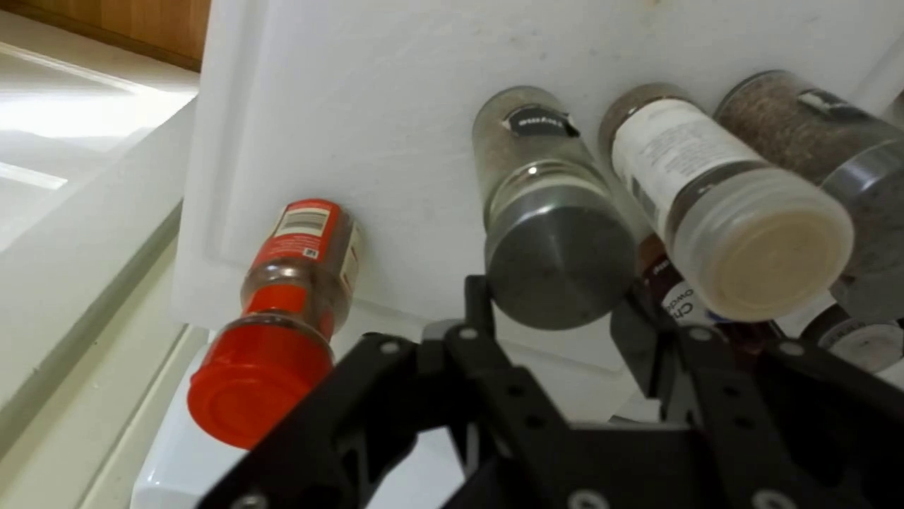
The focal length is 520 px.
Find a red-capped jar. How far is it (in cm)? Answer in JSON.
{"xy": [282, 312], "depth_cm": 18.4}
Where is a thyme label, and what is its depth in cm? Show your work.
Position in the image: (541, 123)
Opposite edges: (503, 119), (571, 121)
Size in the image = √((571 - 503)² + (121 - 119)²) = 68 px
Physical size ≈ 2.5 cm
Distance = focal length · physical size / size in the image = 520 · 2.5 / 68 = 19.1 cm
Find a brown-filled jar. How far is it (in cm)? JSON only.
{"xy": [791, 127], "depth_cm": 19.1}
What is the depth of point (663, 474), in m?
0.085
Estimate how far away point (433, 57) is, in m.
0.214
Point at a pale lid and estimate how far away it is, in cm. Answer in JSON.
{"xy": [778, 253], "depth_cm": 14.7}
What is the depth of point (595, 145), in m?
0.239
